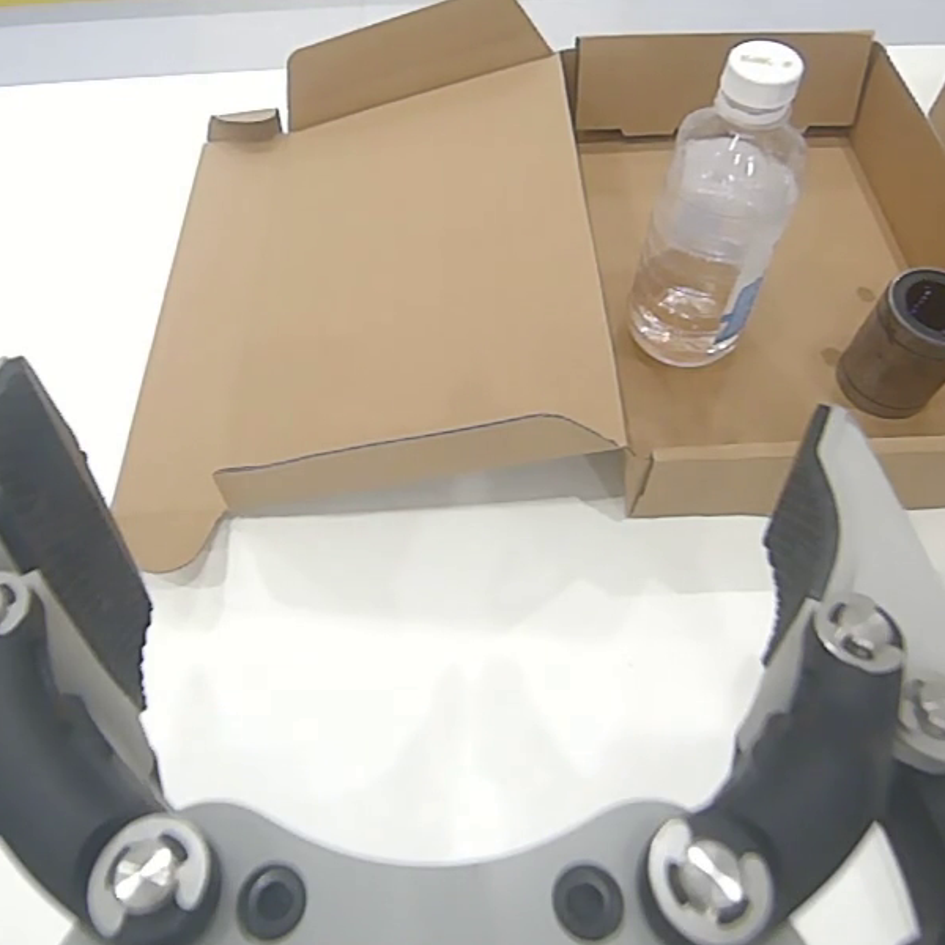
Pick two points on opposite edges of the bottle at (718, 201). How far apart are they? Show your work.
Real span ≈ 5.7 cm
Edge pixels: (664, 185), (786, 223)
Span in pixels = √((786 − 664)² + (223 − 185)²) = 128 px
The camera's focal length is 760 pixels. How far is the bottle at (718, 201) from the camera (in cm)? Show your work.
Depth = focal length × real span / span in pixels = 760 × 5.7 / 128 = 33.8 cm
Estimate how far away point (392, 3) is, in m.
2.13
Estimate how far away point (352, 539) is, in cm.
39.1
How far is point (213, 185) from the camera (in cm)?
54.1
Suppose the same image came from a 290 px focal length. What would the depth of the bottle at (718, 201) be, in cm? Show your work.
Depth = focal length × real span / span in pixels = 290 × 5.7 / 128 = 12.9 cm
